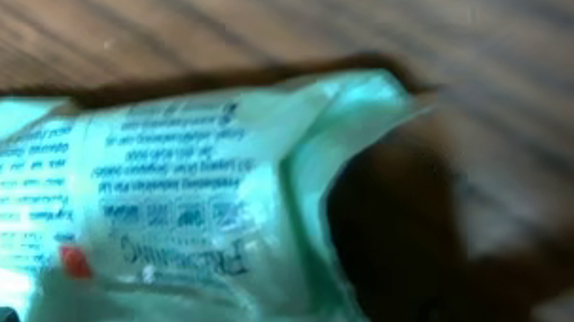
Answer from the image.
The direct distance between the surface at (379, 63) and the surface at (402, 125) works out to 0.9 cm.
The surface at (385, 222) is at a depth of 9.5 cm.
Relative to the camera, the surface at (93, 233) sits at a depth of 9.1 cm.
The distance of the surface at (538, 107) from the surface at (93, 233) is about 6.3 cm.
Looking through the camera, the surface at (161, 178) is about 8.4 cm away.
The surface at (379, 63) sits 8.4 cm from the camera.
The distance between the lens and the surface at (538, 107) is 7.9 cm.
